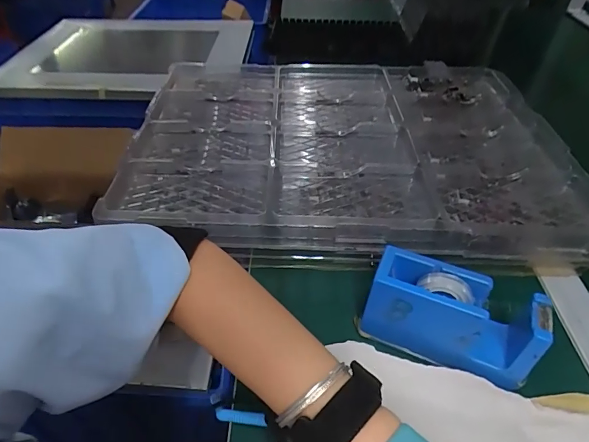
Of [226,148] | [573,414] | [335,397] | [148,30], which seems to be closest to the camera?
[335,397]

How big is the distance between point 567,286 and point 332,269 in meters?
0.240

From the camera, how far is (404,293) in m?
0.328

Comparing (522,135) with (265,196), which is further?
(522,135)

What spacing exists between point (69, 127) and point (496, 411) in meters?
0.837

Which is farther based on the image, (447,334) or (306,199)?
(306,199)

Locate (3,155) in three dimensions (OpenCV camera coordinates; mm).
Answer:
(-597, -135, 793)

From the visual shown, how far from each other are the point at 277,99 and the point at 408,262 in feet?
1.182

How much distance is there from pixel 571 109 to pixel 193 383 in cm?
113.1

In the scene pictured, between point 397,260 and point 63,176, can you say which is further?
point 63,176

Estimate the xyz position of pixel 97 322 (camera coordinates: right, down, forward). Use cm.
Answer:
(-11.0, 5.7, 22.0)

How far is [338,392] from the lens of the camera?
23.5 centimetres

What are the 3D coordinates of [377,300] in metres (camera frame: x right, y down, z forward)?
(0.069, 0.067, 0.346)

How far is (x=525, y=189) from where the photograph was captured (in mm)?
498

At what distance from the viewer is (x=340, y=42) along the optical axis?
34.69 inches

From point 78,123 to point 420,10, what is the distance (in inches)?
31.11

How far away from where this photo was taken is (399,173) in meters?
0.492

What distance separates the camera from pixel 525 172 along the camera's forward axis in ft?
1.638

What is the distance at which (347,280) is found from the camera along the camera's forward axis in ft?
1.450

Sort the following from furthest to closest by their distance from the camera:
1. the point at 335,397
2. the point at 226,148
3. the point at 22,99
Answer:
the point at 22,99 > the point at 226,148 > the point at 335,397

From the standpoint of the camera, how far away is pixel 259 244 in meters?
0.420

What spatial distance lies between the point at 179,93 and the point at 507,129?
0.471 metres

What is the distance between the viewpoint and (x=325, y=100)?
0.636 metres
